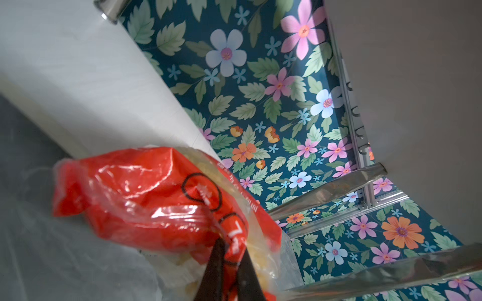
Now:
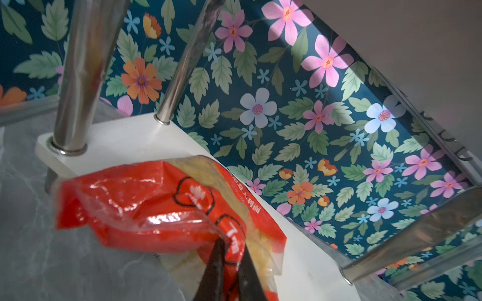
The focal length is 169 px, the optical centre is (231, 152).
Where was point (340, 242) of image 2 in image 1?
[263, 199]
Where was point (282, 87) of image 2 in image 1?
[257, 39]
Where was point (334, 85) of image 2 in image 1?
[301, 58]
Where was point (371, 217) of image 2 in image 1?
[290, 184]
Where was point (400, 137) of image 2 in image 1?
[331, 125]
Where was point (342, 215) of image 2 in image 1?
[271, 179]
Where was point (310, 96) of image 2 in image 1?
[278, 60]
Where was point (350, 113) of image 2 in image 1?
[305, 91]
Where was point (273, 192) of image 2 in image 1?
[220, 145]
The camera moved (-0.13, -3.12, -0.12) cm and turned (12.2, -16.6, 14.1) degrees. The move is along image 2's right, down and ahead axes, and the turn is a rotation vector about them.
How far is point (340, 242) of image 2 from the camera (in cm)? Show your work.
In image 1: (263, 199)
Lens distortion: small, but non-square pixels can throw off triangulation
Depth by eye ~ 58.4 cm
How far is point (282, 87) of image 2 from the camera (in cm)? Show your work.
In image 1: (257, 39)
Lens distortion: small, but non-square pixels can throw off triangulation
Depth by eye ~ 37.6 cm
